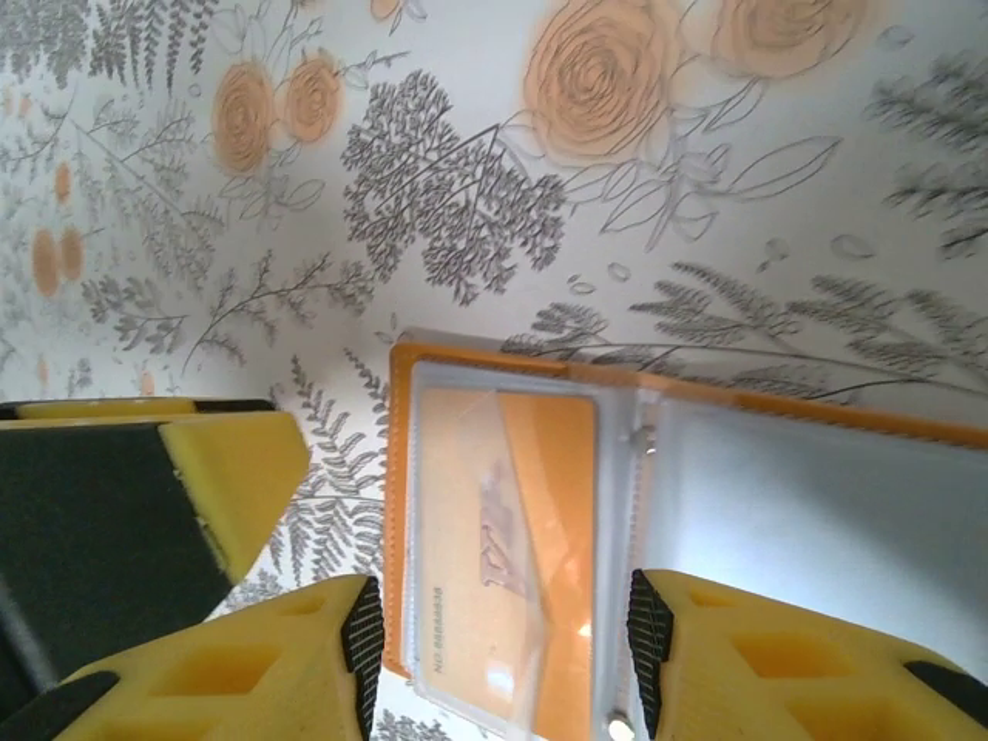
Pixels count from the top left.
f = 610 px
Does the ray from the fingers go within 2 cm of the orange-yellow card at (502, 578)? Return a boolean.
false

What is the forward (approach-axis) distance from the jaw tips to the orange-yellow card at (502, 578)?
47 mm in the pointing direction.

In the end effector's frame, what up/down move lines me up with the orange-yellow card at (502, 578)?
It's 41 mm down in the gripper's frame.

